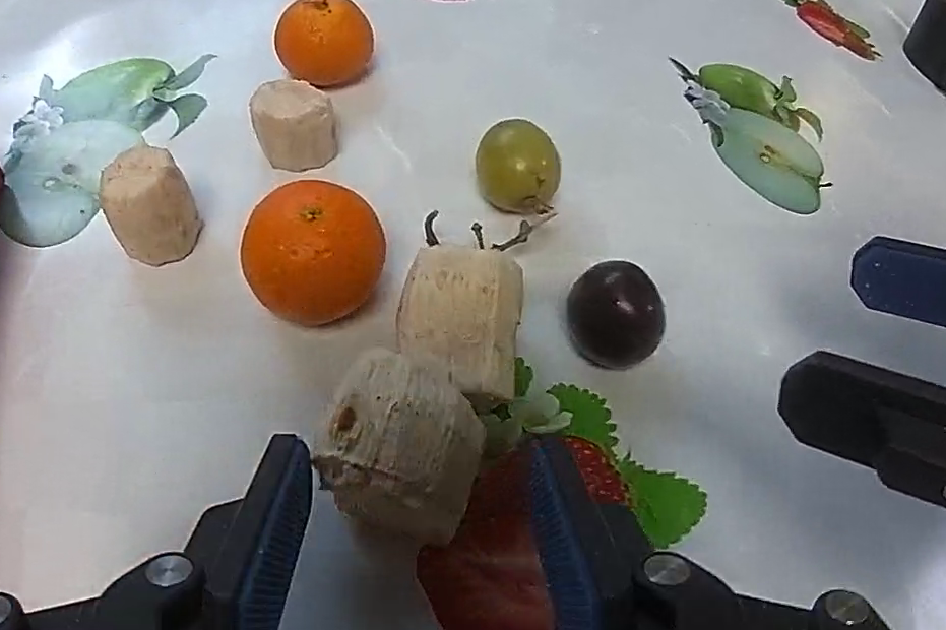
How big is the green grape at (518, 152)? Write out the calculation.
Physical span ≈ 2.8 cm
Edge pixels: (518, 119), (518, 212)
Span in pixels = 212 − 119 = 93 px
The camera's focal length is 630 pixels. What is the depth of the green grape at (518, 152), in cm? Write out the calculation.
Distance from the camera = focal length × physical span / span in pixels = 630 × 2.8 / 93 = 19.0 cm
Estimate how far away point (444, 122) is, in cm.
21.1
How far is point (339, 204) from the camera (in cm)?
15.0
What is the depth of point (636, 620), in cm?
7.1
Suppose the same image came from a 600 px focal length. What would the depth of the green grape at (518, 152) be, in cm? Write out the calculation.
Distance from the camera = focal length × physical span / span in pixels = 600 × 2.8 / 93 = 18.1 cm
